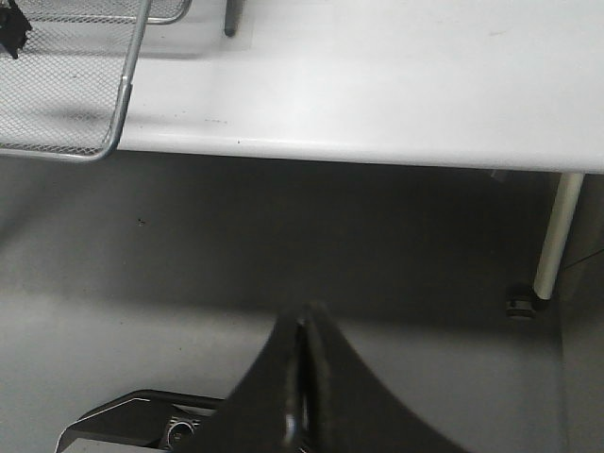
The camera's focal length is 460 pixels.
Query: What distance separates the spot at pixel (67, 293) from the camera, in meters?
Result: About 1.181m.
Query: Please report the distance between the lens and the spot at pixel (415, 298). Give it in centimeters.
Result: About 108.1cm.
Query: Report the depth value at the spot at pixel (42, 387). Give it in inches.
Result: About 43.5in.
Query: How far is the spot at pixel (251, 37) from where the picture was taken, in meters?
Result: About 0.441m.
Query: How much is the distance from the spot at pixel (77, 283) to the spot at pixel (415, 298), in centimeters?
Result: About 83.9cm.
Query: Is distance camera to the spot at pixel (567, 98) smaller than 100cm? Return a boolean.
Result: True
